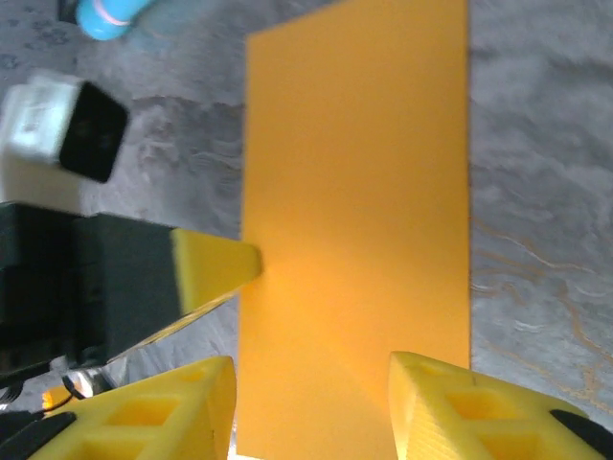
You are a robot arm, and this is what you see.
By how much should the gripper move forward to bring its tips level with the orange paper sheet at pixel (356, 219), in centimetres? Tell me briefly.
8.6 cm from the fingertips.

Compute the x-y correction (end-effector frame, no approach) needed to point the gripper at the orange paper sheet. Answer in centimetres. Answer in a sentence.
Move 2.1 cm to the right and 0.4 cm up to align with the orange paper sheet.

